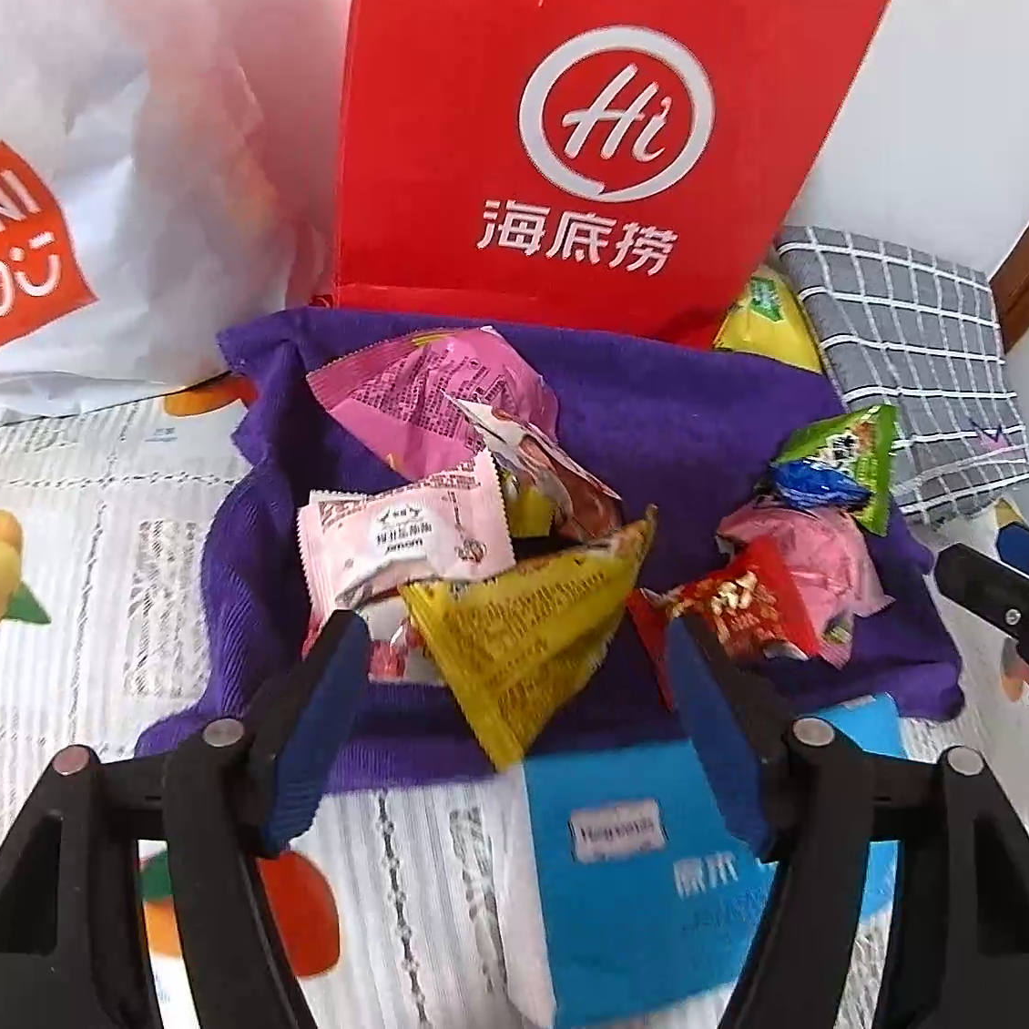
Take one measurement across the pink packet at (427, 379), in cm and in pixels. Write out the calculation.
Actual span ≈ 5.7 cm
Endpoints: (412, 333), (456, 465)
Span in the image = sqrt((456 - 412)^2 + (465 - 333)^2) = 139 px
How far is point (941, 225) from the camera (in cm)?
38.7
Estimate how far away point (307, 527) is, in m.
0.195
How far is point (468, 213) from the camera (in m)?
0.231
